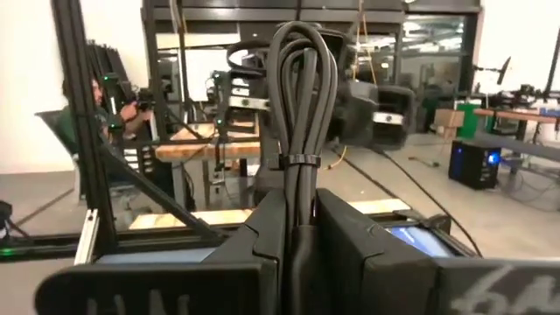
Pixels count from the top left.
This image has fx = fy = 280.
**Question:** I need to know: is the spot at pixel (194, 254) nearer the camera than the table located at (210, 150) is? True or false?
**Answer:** True

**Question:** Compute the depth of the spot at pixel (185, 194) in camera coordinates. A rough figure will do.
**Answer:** 1.6 metres

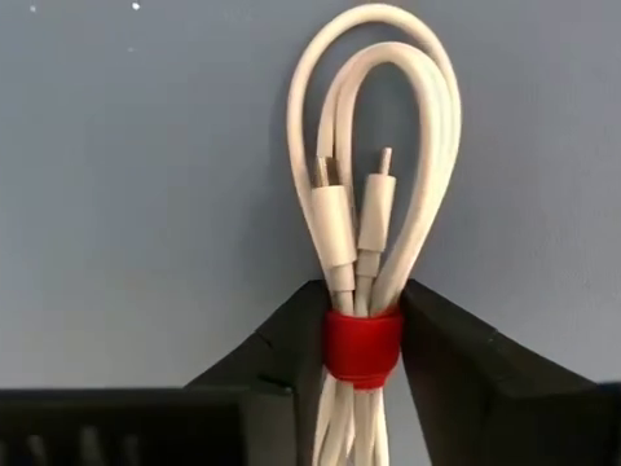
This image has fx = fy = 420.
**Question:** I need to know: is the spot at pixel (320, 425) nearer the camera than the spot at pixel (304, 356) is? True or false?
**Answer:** False

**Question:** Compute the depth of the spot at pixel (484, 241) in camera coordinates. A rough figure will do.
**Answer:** 0.1 metres

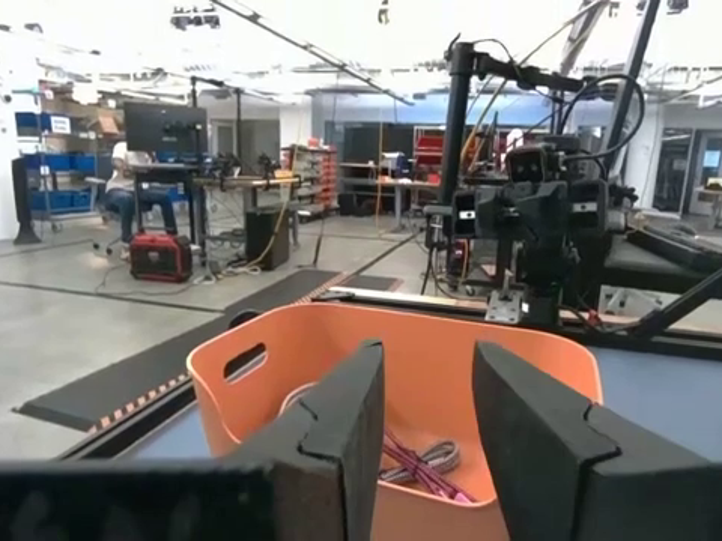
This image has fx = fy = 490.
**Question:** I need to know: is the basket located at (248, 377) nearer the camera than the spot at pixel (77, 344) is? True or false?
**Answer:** True

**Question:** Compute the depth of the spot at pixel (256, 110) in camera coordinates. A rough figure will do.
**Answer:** 5.0 metres

